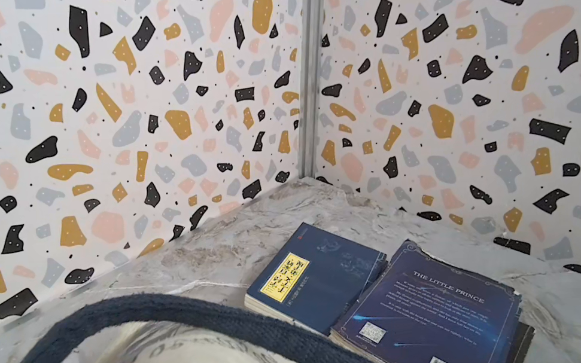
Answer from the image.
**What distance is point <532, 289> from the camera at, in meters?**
approx. 0.622 m

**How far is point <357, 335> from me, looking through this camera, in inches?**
approx. 16.9 in

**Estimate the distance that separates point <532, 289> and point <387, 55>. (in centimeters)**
approx. 44.8 cm

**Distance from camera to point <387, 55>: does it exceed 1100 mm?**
no

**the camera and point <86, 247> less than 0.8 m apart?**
yes

